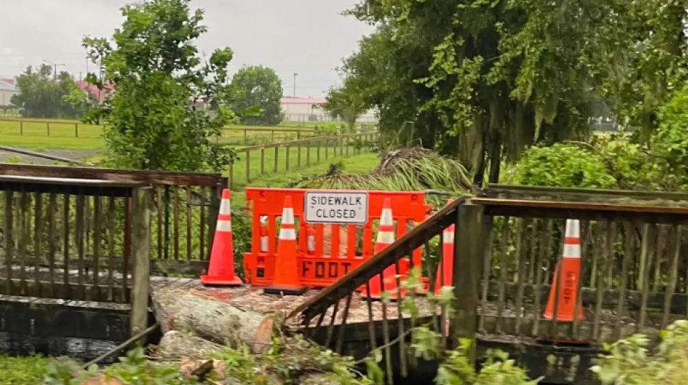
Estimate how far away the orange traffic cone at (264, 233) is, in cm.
682.0
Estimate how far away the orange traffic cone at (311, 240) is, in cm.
685.2
